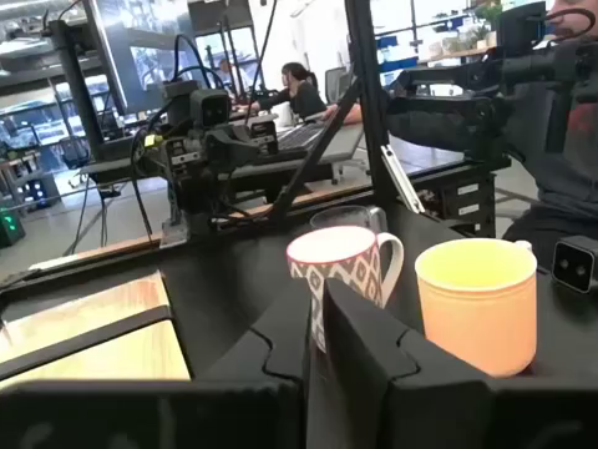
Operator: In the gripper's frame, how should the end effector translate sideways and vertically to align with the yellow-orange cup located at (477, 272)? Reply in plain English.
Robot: The in-plane displacement from the gripper axis to the yellow-orange cup located at (477, 272) amounts to 16.1 centimeters to the right and 9.9 centimeters down.
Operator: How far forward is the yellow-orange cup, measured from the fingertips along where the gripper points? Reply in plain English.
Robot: The axial distance from the jaws to the yellow-orange cup is 21.9 centimeters.
